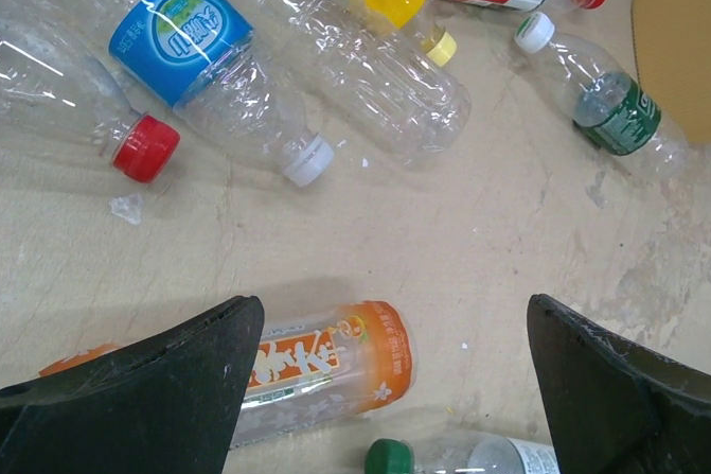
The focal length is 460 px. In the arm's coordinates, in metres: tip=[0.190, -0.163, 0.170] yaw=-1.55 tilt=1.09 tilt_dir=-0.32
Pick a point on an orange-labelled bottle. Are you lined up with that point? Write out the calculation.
Orange-labelled bottle: pixel (325, 358)
Spot straight below the gripper: (260, 299)
Gap right in the picture ≈ 0.020 m
Gap up in the picture ≈ -0.030 m
Picture right, in the arm's axes = (cos(yaw), sin(yaw)) = (cos(-1.55), sin(-1.55)) = (0.021, -1.000)
Picture up, in the arm's axes = (-sin(yaw), cos(yaw)) = (1.000, 0.021)
Move = gap right × picture right + gap up × picture up = 0.020 × (0.021, -1.000) + (-0.030) × (1.000, 0.021) = (-0.030, -0.021) m
Target = tip + move = (0.190, -0.163) + (-0.030, -0.021) = (0.160, -0.184) m
Length of the move = √((-0.030)² + (-0.021)²) = 0.037 m
Lined up (within 0.02 m)? 0.037 ≥ 0.02, so no
